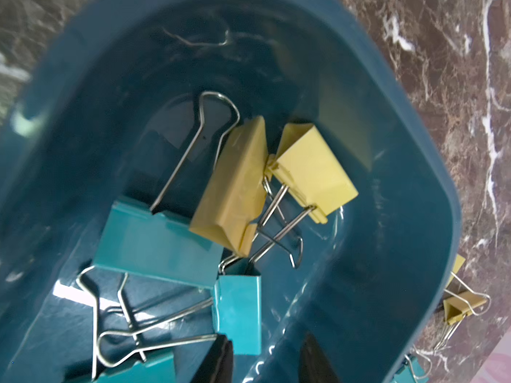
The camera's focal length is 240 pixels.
Where the teal clip seen at column 148, row 245 is the reference, is the yellow binder clip seen at column 303, row 165 right or left of it in the photo? Answer: Right.
The teal clip seen at column 148, row 245 won't move. To reach it, does the yellow binder clip seen at column 303, row 165 go up or down in the image? Answer: Down.
